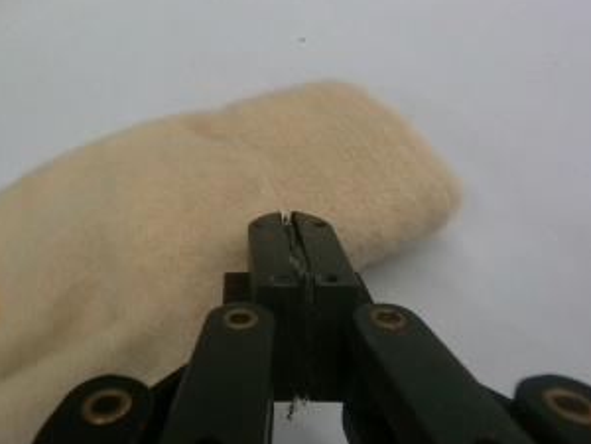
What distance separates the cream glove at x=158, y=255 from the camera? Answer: Approximately 4.6 inches
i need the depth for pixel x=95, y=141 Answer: Approximately 6.5 inches
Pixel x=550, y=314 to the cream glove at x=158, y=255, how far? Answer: Approximately 4.6 inches
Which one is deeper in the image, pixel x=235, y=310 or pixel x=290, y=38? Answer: Pixel x=290, y=38
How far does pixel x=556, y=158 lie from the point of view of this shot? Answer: Approximately 6.5 inches
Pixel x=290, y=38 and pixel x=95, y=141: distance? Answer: Approximately 4.0 inches
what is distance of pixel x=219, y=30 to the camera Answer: Approximately 8.0 inches
